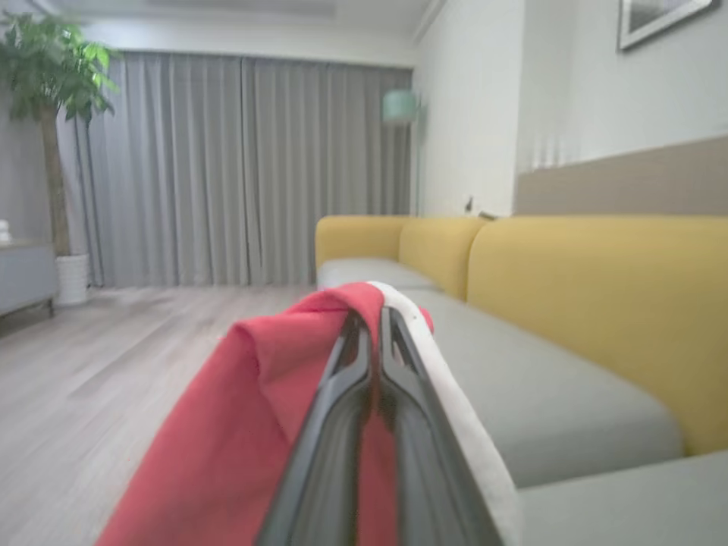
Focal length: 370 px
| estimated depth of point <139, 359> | 1707 mm |
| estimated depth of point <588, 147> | 1695 mm |
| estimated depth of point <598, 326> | 878 mm |
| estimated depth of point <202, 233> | 3445 mm |
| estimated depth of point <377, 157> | 3615 mm |
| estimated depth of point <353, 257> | 2857 mm |
